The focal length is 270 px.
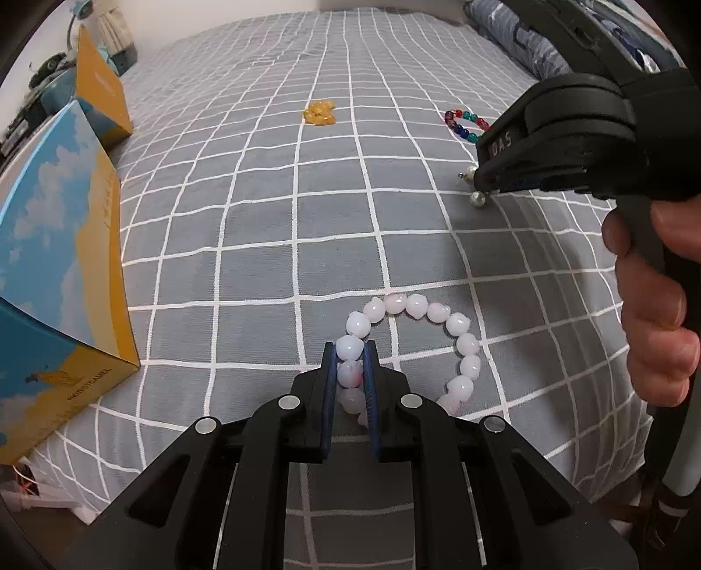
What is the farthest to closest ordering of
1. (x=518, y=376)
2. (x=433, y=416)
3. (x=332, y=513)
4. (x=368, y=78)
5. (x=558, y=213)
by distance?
(x=368, y=78), (x=558, y=213), (x=518, y=376), (x=332, y=513), (x=433, y=416)

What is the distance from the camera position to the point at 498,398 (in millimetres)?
112

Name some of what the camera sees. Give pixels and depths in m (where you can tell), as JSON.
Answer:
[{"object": "grey checked bedspread", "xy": [262, 219], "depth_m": 0.166}, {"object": "blue-and-yellow box", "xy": [56, 272]}]

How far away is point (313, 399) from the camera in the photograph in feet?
0.260

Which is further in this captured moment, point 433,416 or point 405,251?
point 405,251

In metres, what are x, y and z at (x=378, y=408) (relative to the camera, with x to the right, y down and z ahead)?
(0.009, 0.036, 0.075)

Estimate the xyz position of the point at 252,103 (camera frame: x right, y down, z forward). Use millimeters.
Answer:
(-122, -232, 266)

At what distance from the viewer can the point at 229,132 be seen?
8.93 inches

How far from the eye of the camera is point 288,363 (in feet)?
0.409

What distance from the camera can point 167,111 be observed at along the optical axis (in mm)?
296

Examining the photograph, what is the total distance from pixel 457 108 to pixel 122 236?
15.07 inches

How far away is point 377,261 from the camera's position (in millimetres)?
151

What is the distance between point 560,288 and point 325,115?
0.256 metres

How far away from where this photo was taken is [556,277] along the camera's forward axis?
0.489ft

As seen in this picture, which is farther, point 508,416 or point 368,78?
point 368,78

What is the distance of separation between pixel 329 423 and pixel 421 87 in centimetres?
41.3

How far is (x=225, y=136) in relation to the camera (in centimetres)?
22.3
